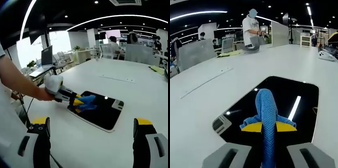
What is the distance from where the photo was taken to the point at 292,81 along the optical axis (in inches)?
9.39

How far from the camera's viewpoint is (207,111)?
17.6 centimetres

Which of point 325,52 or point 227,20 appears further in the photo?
point 227,20

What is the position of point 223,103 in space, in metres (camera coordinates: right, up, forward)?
(-0.073, -0.046, 0.195)

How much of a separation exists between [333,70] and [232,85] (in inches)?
17.89

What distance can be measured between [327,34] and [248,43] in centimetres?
615.0

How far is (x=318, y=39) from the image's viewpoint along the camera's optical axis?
404.7 cm

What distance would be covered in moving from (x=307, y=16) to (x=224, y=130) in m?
6.427

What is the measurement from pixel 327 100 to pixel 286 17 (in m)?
2.139

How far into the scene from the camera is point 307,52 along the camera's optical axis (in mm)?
702

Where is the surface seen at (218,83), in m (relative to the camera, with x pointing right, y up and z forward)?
(-0.126, 0.003, 0.294)

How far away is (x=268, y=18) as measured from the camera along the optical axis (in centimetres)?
484.5

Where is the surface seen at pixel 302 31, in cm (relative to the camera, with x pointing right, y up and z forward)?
(321.0, 367.3, 458.7)

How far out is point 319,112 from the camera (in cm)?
13.0

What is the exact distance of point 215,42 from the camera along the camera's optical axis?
3718 millimetres

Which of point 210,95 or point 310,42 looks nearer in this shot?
point 210,95

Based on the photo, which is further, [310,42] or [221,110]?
[310,42]

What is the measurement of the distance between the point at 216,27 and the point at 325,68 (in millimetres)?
6533

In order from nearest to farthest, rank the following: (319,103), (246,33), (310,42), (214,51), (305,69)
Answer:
(319,103) < (305,69) < (214,51) < (310,42) < (246,33)

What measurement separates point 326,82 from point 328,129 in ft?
0.606

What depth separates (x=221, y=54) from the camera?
2.774 ft

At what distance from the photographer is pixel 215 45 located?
3.741 meters

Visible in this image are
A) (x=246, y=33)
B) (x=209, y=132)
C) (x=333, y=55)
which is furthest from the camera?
(x=246, y=33)
